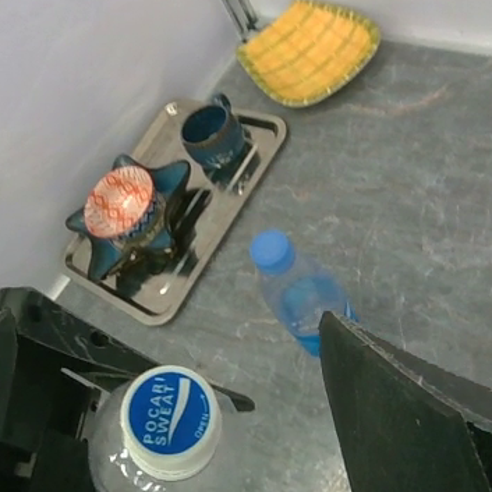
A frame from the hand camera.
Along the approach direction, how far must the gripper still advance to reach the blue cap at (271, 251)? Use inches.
About 7.5 in, forward only.
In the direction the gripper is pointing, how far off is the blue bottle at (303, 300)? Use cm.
Roughly 18.4 cm ahead of the tips.
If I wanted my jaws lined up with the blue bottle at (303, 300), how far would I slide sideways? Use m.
Estimate: 0.112 m to the right.
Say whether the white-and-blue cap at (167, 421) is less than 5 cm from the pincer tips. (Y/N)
Y
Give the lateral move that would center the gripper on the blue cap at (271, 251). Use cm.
7.8 cm to the right or so.
